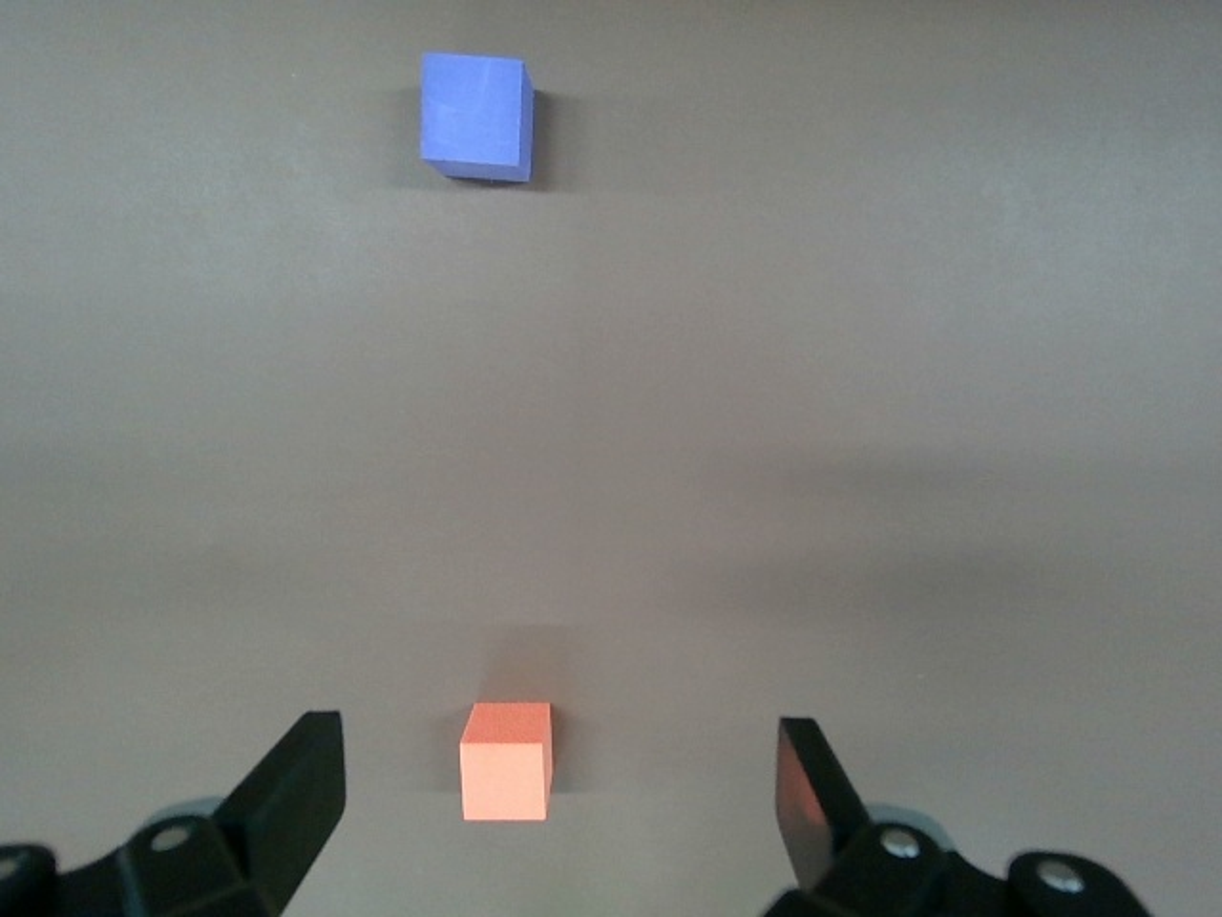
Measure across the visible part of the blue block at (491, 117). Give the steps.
Real size ≈ 6.5 cm
Endpoints: (423, 116), (532, 119)
Size in pixels = √((532 − 423)² + (119 − 116)²) = 109 px
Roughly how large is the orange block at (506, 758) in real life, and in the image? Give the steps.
Real size ≈ 8.3 cm
Endpoints: (506, 703), (506, 820)
Size in pixels = 820 − 703 = 117 px
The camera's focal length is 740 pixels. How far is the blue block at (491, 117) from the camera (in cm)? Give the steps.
Distance = focal length × real size ÷ size in pixels = 740 × 6.5 ÷ 109 = 44.1 cm
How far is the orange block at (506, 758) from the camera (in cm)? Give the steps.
Distance = focal length × real size ÷ size in pixels = 740 × 8.3 ÷ 117 = 52.5 cm
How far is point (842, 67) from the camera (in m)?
0.49
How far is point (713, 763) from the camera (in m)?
0.60
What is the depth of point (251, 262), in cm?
51.3
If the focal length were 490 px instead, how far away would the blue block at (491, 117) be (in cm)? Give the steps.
Distance = focal length × real size ÷ size in pixels = 490 × 6.5 ÷ 109 = 29.2 cm
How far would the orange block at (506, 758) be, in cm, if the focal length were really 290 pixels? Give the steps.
Distance = focal length × real size ÷ size in pixels = 290 × 8.3 ÷ 117 = 20.6 cm
